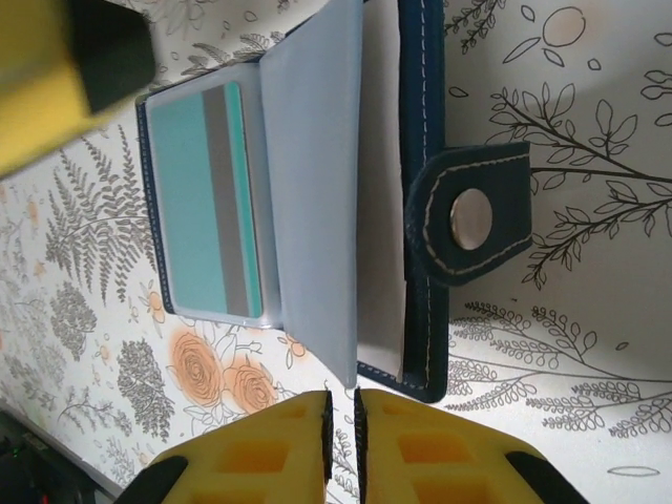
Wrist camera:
Which way should the camera turn, left or right, for the teal card near <205, 200> to leave the frame before whatever is at the centre of the current view does?
(A) left (B) right

B

If someone looks at this photo as it is, which side, left or right, should they search for the teal card near <205, 200>?
(A) right (B) left

B

